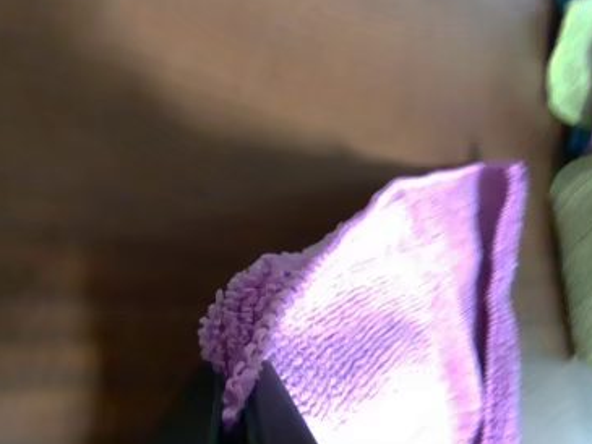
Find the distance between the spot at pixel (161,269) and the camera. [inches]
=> approx. 5.5 inches
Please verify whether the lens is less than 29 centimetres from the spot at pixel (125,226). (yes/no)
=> yes
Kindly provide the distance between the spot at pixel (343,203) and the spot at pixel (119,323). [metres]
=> approx. 0.102 metres
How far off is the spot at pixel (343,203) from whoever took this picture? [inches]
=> approx. 8.0 inches
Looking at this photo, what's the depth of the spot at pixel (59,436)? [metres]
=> approx. 0.117 metres
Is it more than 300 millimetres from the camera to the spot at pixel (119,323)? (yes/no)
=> no
